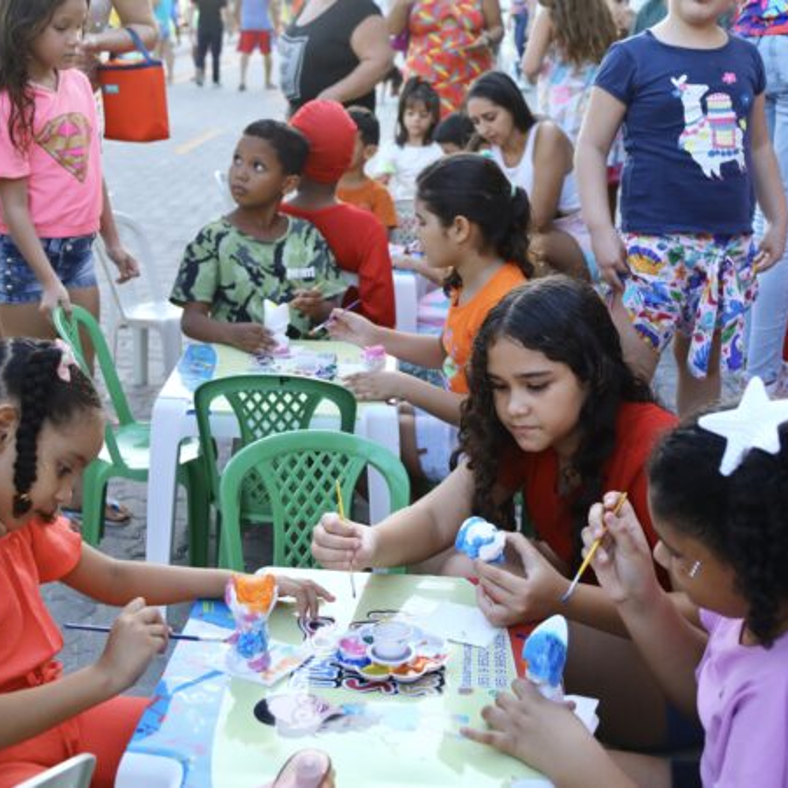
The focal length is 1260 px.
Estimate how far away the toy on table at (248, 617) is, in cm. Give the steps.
Edges: (253, 574), (253, 672)
Real size ≈ 17.3 cm
Size in the image = 672 − 574 = 98 px
Depth = focal length × real size / size in the image = 1260 × 17.3 / 98 = 222.4 cm
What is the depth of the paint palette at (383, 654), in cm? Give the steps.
Edges: (333, 652), (447, 652)
Real size ≈ 20.0 cm
Size in the image = 447 − 333 = 114 px
Depth = focal length × real size / size in the image = 1260 × 20.0 / 114 = 221.1 cm
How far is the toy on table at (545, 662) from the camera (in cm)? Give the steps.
Edges: (557, 615), (549, 698)
Real size ≈ 13.8 cm
Size in the image = √((557 − 549)² + (698 − 615)²) = 83 px
Depth = focal length × real size / size in the image = 1260 × 13.8 / 83 = 209.5 cm
